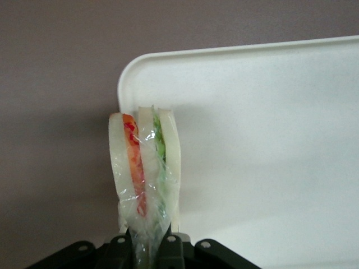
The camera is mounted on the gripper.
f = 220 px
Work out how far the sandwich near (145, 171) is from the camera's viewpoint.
14.1 centimetres

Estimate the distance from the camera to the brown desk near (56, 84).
21.6 centimetres

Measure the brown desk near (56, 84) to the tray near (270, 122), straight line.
22.2 centimetres

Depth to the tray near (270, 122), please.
22.8 centimetres

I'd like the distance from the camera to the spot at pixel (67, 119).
22.3 centimetres

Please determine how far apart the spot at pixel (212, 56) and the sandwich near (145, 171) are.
13.7 centimetres

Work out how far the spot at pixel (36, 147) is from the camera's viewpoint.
22.8 centimetres

